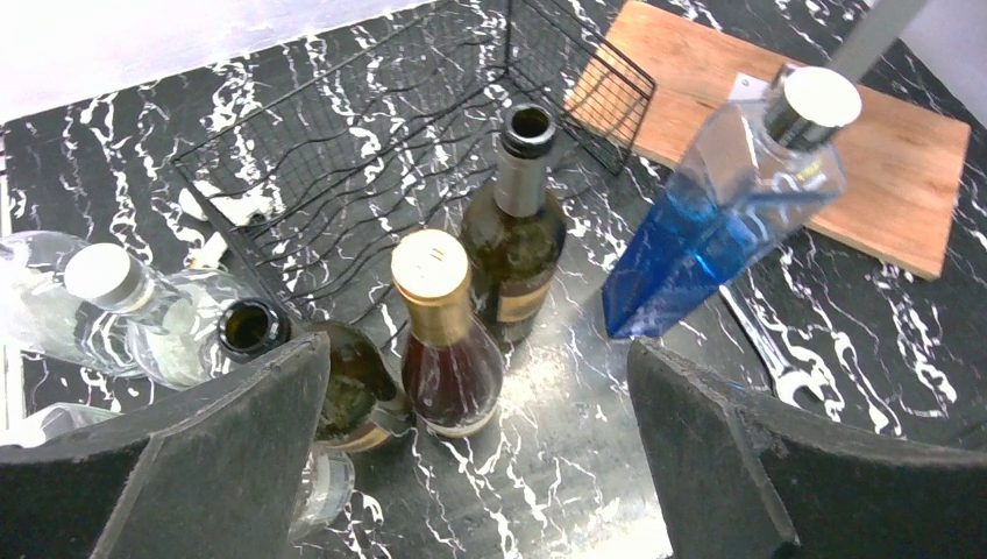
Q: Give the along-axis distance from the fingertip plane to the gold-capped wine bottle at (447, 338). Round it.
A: 4 cm
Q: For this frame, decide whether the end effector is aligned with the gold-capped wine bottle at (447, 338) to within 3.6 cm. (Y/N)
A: N
